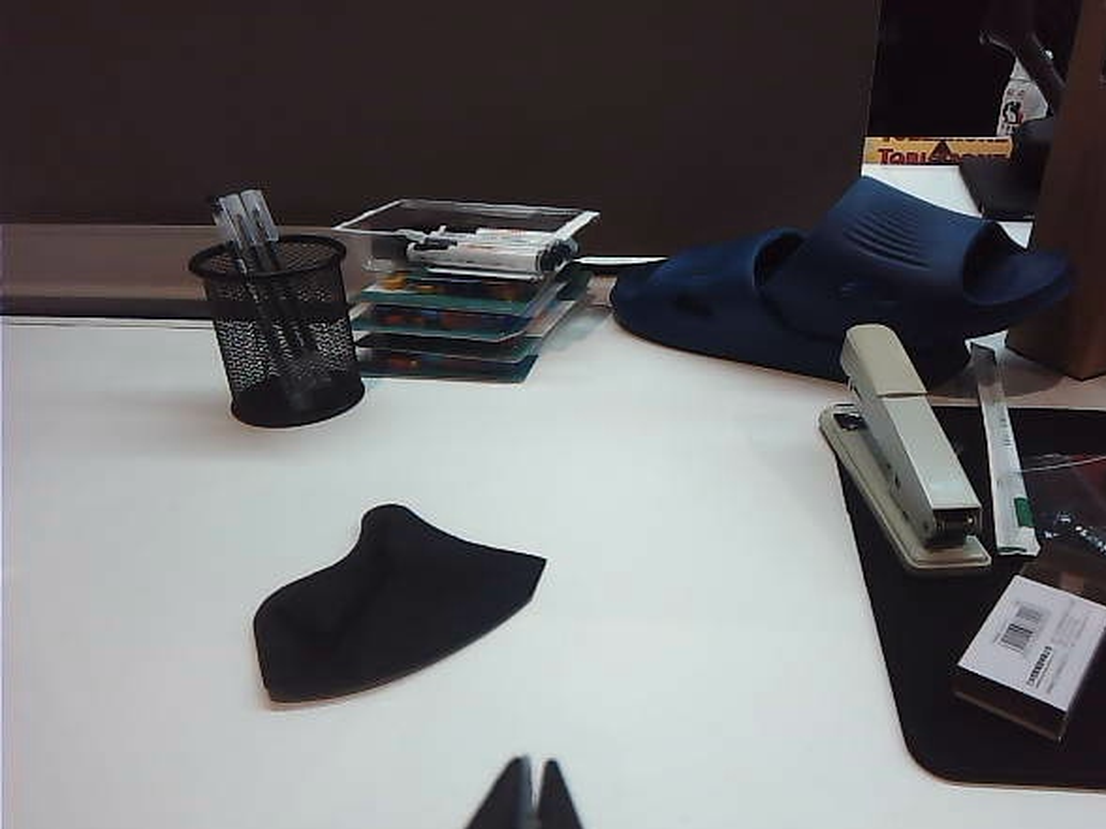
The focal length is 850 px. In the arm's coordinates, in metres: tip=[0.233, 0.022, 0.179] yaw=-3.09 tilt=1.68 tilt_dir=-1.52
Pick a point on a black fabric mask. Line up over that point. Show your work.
Black fabric mask: pixel (416, 591)
Spot straight below the gripper: below the image
Error right in the image ≈ -0.088 m
Error up in the image ≈ 0.245 m
Image right, in the arm's axes = (cos(yaw), sin(yaw)) = (cos(-3.09), sin(-3.09)) = (-0.999, -0.052)
Image up, in the arm's axes = (-sin(yaw), cos(yaw)) = (0.052, -0.999)
Move = error right × image right + error up × image up = -0.088 × (-0.999, -0.052) + 0.245 × (0.052, -0.999) = (0.101, -0.240) m
New position = tip + move = (0.233, 0.022) + (0.101, -0.240) = (0.334, -0.218) m
Distance to move = √(0.101² + (-0.240)²) = 0.260 m
Lined up before moving (within 0.02 m)? 0.260 ≥ 0.02, so no
